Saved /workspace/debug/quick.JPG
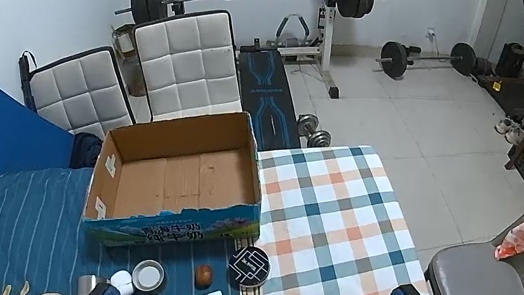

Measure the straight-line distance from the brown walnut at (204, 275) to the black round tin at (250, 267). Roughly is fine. 8 cm
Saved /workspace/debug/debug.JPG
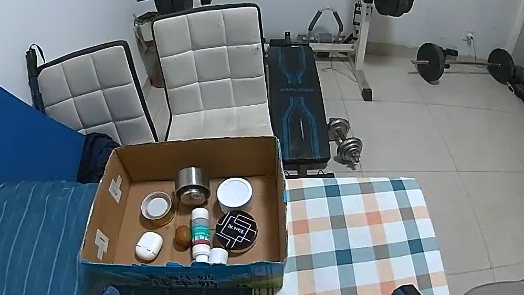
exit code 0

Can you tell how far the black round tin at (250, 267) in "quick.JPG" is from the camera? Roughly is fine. 56 cm
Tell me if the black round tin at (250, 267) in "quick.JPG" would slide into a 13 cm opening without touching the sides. yes
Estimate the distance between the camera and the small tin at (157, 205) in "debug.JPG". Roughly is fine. 61 cm
